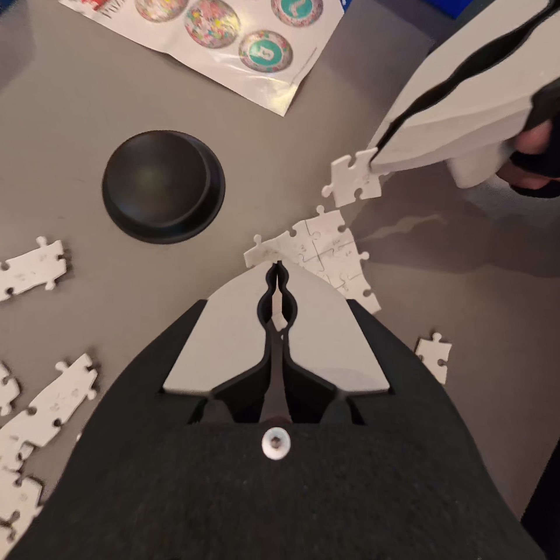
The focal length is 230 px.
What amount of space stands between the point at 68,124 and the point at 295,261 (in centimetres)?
20.7

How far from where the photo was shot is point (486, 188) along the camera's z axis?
0.196m

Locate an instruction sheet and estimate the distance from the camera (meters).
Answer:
(212, 39), 0.198 meters

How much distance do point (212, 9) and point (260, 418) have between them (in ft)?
1.090

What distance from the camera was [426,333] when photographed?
179 mm

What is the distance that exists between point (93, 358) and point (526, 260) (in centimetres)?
33.9

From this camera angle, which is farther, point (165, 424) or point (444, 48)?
point (444, 48)

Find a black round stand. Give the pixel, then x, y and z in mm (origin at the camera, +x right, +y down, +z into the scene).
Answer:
[163,186], at (-84, -67, 169)

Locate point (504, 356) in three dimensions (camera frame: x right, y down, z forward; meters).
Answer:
(0.172, 0.059, 0.180)

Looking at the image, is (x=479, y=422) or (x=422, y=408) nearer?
(x=422, y=408)

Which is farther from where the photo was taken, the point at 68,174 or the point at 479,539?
the point at 68,174

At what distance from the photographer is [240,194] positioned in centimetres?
18.5

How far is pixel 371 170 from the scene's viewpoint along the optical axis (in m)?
0.123

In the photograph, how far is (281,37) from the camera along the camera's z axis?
0.665 ft

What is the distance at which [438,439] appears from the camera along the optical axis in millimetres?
53

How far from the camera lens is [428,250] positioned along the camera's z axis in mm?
187

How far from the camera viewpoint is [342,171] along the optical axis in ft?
0.386

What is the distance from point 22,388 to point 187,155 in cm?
19.8

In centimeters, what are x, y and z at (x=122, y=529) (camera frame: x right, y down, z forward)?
(-2.6, 4.1, 3.8)
